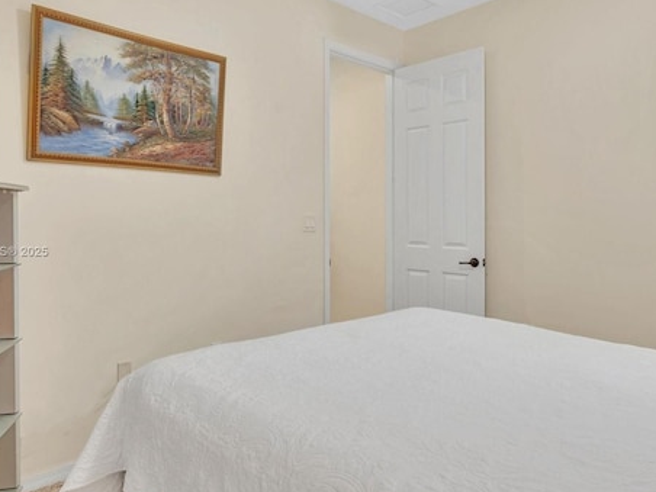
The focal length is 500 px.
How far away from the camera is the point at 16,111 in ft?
7.20

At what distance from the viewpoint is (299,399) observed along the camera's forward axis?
50.2 inches

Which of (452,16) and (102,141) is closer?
(102,141)

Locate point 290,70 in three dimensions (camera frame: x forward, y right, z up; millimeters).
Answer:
(3214, -236, 1117)

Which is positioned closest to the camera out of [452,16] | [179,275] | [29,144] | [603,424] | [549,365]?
[603,424]

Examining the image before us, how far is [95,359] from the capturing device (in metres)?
2.43

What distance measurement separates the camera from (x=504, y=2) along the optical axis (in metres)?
3.29

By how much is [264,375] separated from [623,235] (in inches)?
91.0

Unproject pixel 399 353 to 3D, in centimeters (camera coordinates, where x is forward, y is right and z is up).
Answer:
(173, 25, -37)

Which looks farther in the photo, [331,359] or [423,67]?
[423,67]

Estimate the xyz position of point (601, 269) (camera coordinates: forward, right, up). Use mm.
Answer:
(2890, 1573, -135)

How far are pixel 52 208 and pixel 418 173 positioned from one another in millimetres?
2420

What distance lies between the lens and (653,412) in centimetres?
121

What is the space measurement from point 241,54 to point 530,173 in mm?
1927

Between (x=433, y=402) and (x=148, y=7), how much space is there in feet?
7.86

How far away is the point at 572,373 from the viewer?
1.50m

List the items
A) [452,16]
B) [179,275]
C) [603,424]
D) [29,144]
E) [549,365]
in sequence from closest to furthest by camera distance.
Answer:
1. [603,424]
2. [549,365]
3. [29,144]
4. [179,275]
5. [452,16]

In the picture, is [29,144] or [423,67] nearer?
[29,144]

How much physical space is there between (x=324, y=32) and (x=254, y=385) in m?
2.71

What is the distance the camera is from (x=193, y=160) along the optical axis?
2.76m

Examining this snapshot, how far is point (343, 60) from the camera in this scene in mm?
3577

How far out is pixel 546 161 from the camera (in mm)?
3121

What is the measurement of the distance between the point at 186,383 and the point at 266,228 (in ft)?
5.77
